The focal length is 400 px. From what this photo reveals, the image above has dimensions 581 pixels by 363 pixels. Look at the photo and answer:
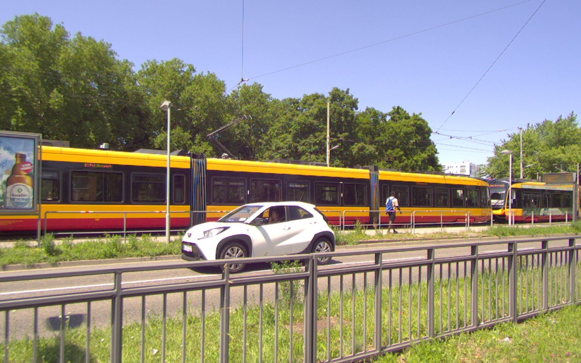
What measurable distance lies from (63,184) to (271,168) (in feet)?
31.2

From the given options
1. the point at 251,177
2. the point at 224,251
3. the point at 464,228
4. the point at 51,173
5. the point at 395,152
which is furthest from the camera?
the point at 395,152

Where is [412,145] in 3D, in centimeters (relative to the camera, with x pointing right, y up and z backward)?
(1707, 478, -5790)

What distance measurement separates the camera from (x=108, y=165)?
50.9ft

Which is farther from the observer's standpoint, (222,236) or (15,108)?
(15,108)

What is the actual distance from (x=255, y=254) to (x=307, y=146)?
41264 mm

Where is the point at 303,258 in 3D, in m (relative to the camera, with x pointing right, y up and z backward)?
(0.34, -1.91, -10.29)

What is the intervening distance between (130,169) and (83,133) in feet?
117

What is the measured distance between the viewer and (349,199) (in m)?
23.2

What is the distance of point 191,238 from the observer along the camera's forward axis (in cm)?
835

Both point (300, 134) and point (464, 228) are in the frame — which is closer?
point (464, 228)

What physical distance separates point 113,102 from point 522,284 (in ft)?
230

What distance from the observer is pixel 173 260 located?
9807mm

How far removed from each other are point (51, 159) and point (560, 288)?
15465mm

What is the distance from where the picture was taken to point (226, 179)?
69.5 feet

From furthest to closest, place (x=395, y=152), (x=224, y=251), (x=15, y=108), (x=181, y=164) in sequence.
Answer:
1. (x=395, y=152)
2. (x=15, y=108)
3. (x=181, y=164)
4. (x=224, y=251)

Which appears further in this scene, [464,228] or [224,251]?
[464,228]

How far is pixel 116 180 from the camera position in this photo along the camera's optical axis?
17.8m

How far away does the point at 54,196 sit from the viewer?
638 inches

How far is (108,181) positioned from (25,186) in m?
8.64

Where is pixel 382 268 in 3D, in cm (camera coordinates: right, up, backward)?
(198, -182, -876)

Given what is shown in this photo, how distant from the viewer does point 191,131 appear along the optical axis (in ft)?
226

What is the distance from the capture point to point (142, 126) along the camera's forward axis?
6002 centimetres
